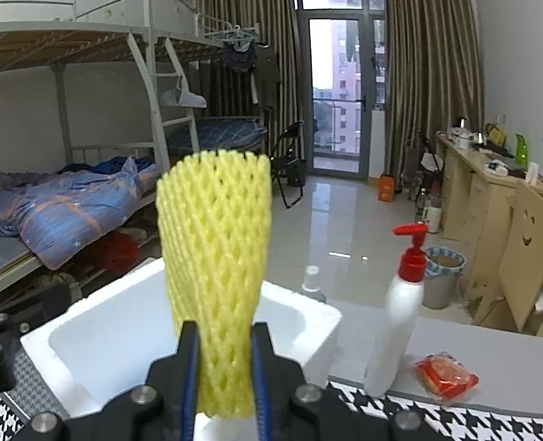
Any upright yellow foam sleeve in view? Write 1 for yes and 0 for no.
1
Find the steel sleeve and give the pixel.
I can't find the steel sleeve in this picture.
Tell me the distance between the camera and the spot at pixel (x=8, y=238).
About 128 cm
